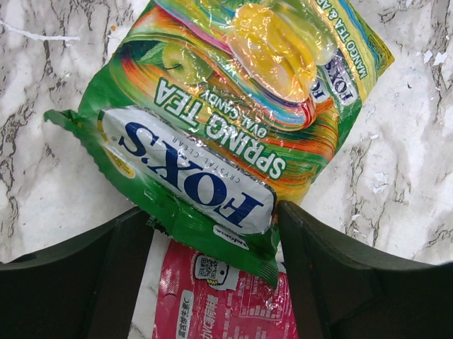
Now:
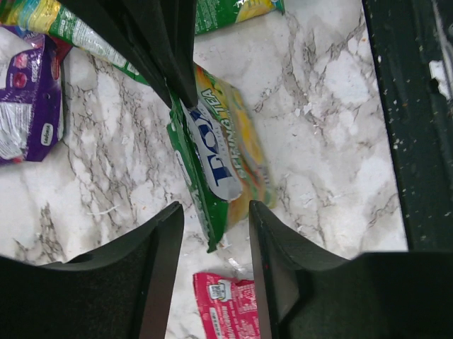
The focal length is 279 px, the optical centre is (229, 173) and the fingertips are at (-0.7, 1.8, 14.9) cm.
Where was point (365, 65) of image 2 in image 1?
out of view
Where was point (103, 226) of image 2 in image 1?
[22, 60]
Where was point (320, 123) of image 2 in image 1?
[442, 89]
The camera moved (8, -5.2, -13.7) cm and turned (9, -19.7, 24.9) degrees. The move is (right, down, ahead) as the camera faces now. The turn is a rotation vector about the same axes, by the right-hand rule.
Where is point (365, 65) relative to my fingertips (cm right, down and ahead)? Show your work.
Same point in image 1: out of view, so can't triangulate
Estimated depth: about 28.4 cm
Right of the camera: about 14.1 cm
Down from the camera: about -11.2 cm
Offset = (right, down, depth) - fingertips = (14.1, -11.2, 28.4) - (-0.7, 1.8, 14.9) = (14.8, -13.0, 13.5) cm
Is that point where the fingertips would close? no
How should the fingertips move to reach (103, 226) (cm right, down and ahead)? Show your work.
Same point in image 1: (22, 60)
Lens distortion: small
With the camera's turn undone = (22, 60) rotated by (-9, 19.7, -24.9) degrees = (132, 181)
Parallax in y = 181 - 226 = -45 px
Pixels from centre = 181 - 173 = 8 px
Depth = (focal length * move down - pixels from centre * move ahead) / parallax = (279 * (-5.2) - 8 * (-13.7)) / (-45) = (-1450.8 - (-109.6)) / (-45) = -1341.2 / (-45) = 29.8 cm
Right of the camera = (x - centre x) * depth / focal length = (103 - 229) * 29.8 / 279 = -13.5 cm
Down from the camera = (y - centre y) * depth / focal length = (226 - 173) * 29.8 / 279 = 5.7 cm
Offset = (right, down, depth) - fingertips = (-13.5, 5.7, 29.8) - (-0.7, 1.8, 14.9) = (-12.8, 3.9, 14.9) cm
Is that point where the fingertips would close? no
